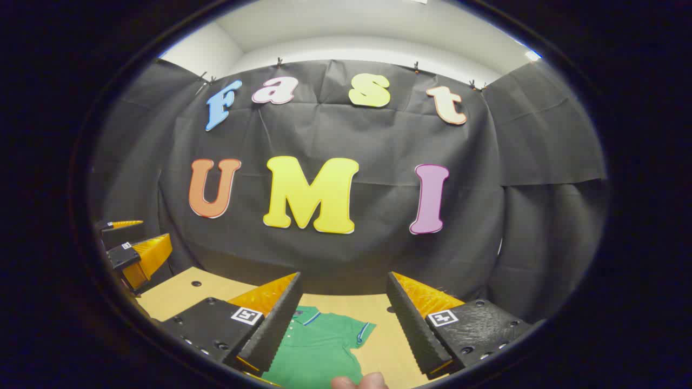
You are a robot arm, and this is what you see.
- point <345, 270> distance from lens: 652 mm
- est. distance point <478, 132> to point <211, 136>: 1426 mm
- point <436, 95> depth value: 730 mm
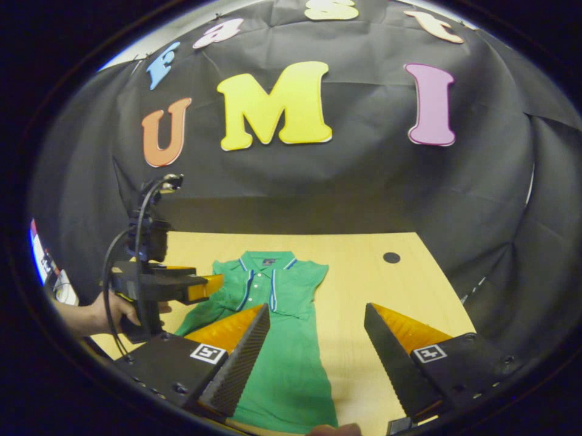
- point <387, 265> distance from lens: 490 mm
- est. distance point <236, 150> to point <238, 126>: 86 mm
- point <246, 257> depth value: 583 mm
